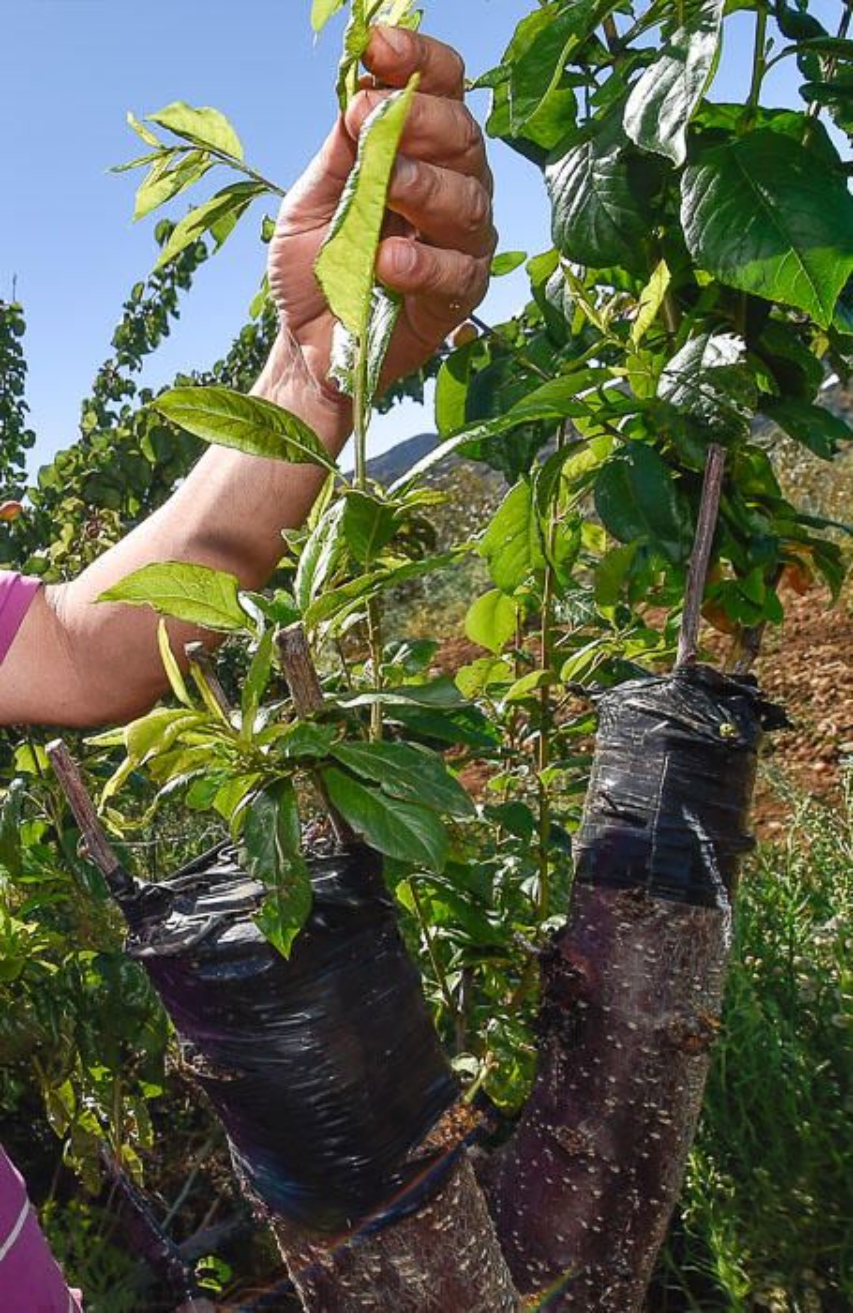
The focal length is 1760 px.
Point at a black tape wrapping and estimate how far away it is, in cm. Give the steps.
Position in the image: (302, 1034)
Endpoints: (209, 854), (400, 1214)
Apparent size = √((400 − 209)² + (1214 − 854)²) = 408 px
Physical size ≈ 16.8 cm
Depth = focal length × physical size ÷ apparent size = 1760 × 16.8 ÷ 408 = 72.5 cm
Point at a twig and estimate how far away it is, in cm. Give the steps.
Position in the image: (308, 706)
Endpoints: (289, 625), (342, 843)
Apparent size = √((342 − 289)² + (843 − 625)²) = 224 px
Physical size ≈ 8.6 cm
Depth = focal length × physical size ÷ apparent size = 1760 × 8.6 ÷ 224 = 67.6 cm
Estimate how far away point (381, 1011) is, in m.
0.73
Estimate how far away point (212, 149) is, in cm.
85.3
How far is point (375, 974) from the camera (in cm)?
73.1
